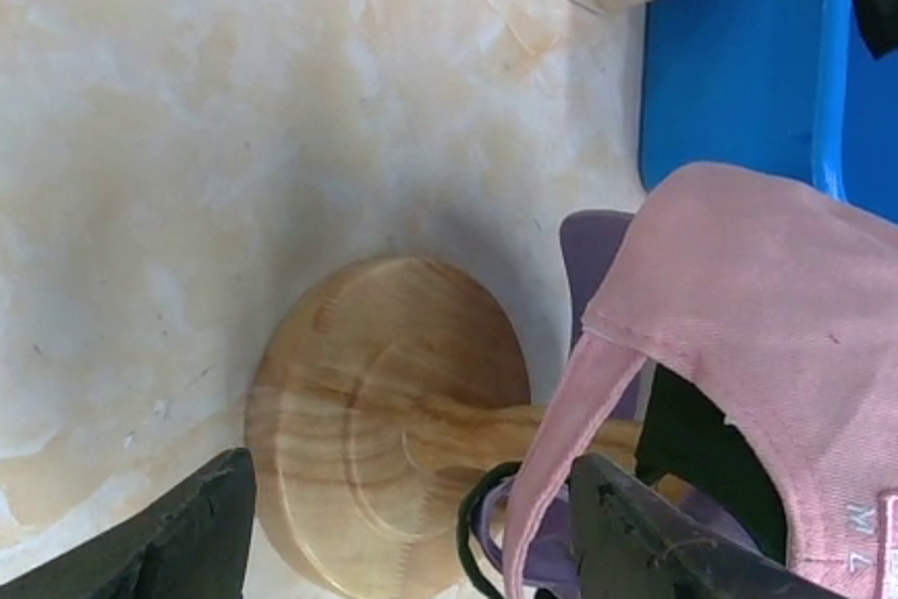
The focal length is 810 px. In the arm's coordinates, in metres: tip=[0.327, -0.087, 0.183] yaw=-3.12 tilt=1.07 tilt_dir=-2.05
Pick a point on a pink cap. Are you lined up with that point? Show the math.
Pink cap: at (870, 367)
Spot straight below the gripper: (94, 431)
Offset right in the image ≈ 0.098 m
Offset up in the image ≈ 0.020 m
Image right, in the arm's axes = (cos(yaw), sin(yaw)) = (cos(-3.12), sin(-3.12)) = (-1.000, -0.022)
Image up, in the arm's axes = (-sin(yaw), cos(yaw)) = (0.022, -1.000)
Move = offset right × image right + offset up × image up = 0.098 × (-1.000, -0.022) + 0.020 × (0.022, -1.000) = (-0.098, -0.022) m
New position = tip + move = (0.327, -0.087) + (-0.098, -0.022) = (0.229, -0.109) m
Length of the move = √((-0.098)² + (-0.022)²) = 0.100 m
Lined up (within 0.02 m)? 0.100 ≥ 0.02, so no
